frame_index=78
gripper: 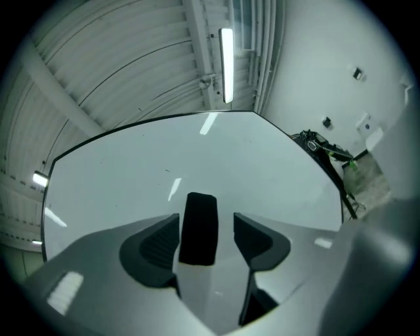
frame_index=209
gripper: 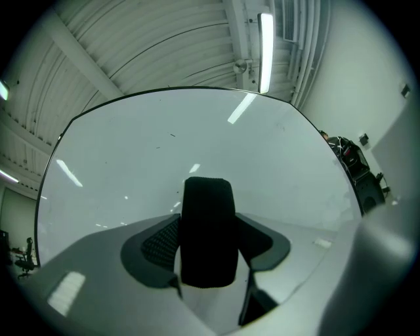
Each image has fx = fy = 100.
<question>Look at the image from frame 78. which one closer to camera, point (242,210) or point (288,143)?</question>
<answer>Point (242,210).</answer>
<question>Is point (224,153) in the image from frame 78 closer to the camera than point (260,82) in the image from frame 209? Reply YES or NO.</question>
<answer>YES.</answer>
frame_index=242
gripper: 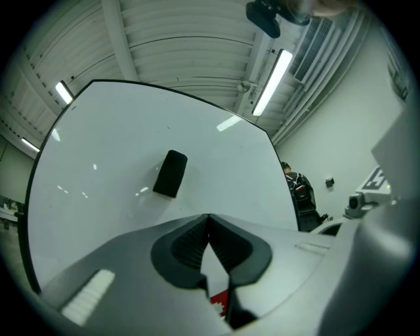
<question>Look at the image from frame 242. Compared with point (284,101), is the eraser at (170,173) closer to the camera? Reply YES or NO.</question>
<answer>YES.</answer>
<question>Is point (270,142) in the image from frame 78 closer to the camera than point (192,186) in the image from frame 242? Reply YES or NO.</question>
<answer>NO.</answer>
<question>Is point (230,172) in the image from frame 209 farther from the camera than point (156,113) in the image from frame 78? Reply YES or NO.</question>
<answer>NO.</answer>
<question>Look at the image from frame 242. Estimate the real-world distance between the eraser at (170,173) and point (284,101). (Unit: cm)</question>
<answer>254.9 centimetres.</answer>
